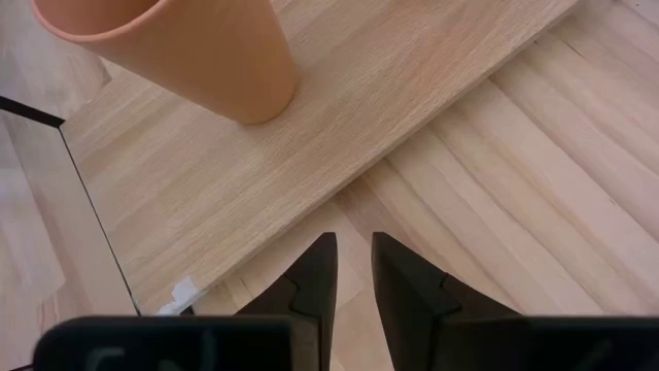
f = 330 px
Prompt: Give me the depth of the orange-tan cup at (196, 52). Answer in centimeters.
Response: 13.8 cm or so.

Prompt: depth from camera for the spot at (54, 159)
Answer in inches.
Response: The spot at (54, 159) sits about 13.4 in away.

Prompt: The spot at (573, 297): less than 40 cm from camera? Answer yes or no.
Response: Yes

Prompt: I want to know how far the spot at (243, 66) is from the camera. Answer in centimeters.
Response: 16.4 cm from the camera.

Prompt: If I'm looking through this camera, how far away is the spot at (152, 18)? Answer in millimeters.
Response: About 113 mm from the camera.

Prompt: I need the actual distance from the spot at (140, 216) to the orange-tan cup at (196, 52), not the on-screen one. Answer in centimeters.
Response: About 16.0 cm.

